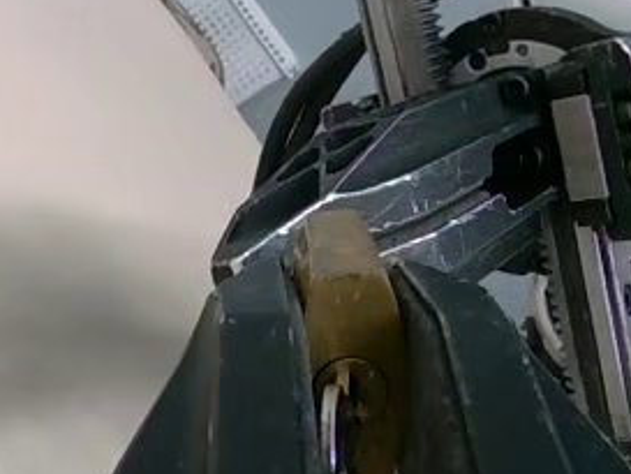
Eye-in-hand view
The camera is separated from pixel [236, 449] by 6.6 centimeters.
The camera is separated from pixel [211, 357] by 7.5 centimeters.
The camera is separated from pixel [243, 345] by 7.6 centimeters.
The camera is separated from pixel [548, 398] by 7.4 centimeters.
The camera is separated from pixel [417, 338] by 8.6 centimeters.
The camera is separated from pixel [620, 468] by 6.9 centimeters.
